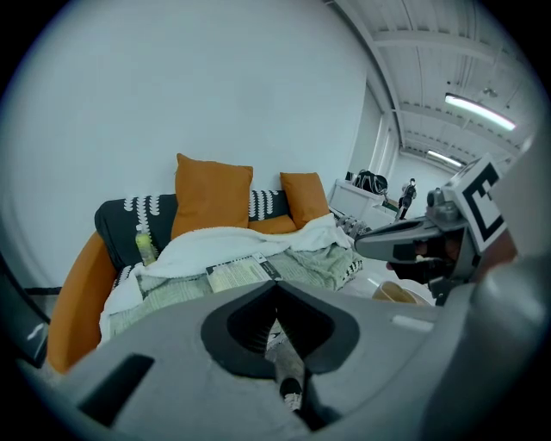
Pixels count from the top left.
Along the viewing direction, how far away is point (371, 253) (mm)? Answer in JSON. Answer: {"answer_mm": 134}
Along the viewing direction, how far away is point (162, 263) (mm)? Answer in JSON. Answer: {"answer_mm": 380}
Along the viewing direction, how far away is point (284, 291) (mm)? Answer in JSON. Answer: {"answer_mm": 86}
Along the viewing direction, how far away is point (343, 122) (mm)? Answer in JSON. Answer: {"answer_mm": 1077}
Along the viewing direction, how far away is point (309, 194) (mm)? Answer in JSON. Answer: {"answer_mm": 935}
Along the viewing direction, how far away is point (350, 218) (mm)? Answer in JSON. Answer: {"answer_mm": 997}
